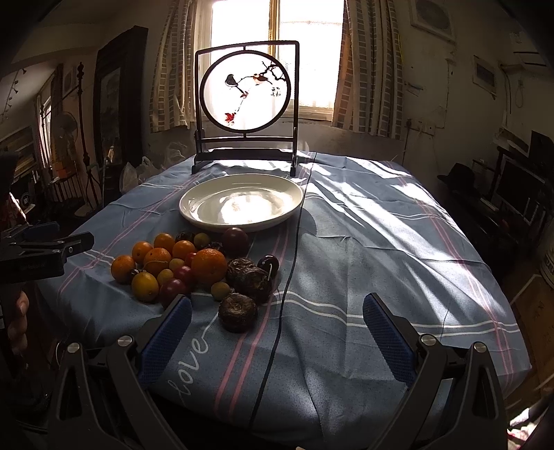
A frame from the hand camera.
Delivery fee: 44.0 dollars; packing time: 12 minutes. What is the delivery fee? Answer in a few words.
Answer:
44.0 dollars
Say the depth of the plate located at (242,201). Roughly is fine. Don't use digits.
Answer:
Four hundred fifty-nine millimetres.
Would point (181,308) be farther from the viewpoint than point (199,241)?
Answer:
No.
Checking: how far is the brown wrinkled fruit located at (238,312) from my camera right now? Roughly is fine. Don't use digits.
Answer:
Two hundred two millimetres.
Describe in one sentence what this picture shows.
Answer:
A table covered with a blue striped cloth holds a pile of orange and dark fruit, a white plate and a black-framed round decoration in front of a sunlit window, with robot grippers visible at the edges.
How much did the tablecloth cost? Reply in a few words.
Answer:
The photo can't tell.
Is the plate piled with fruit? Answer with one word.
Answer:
No
